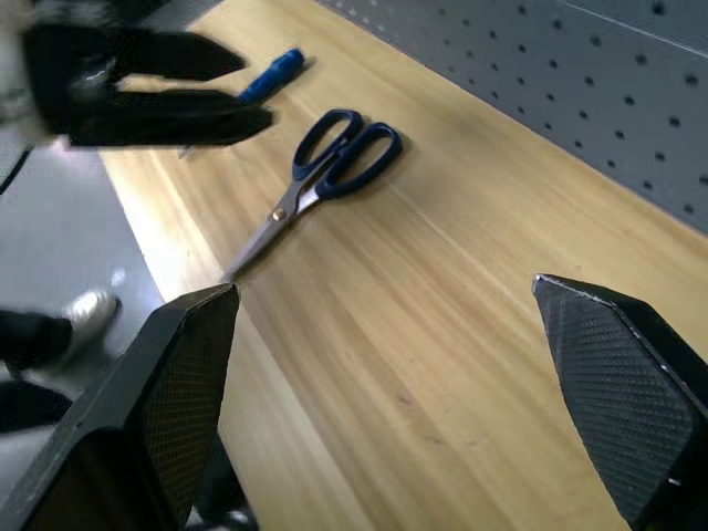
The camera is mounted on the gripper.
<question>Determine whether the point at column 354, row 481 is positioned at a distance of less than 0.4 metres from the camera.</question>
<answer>yes</answer>
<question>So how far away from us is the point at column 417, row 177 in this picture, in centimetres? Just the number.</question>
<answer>31.1</answer>
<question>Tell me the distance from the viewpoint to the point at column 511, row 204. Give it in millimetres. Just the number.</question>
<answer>277</answer>
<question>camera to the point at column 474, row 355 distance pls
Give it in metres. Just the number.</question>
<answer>0.243</answer>
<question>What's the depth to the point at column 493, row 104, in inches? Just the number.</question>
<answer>12.4</answer>
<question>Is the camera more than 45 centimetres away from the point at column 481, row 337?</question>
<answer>no</answer>
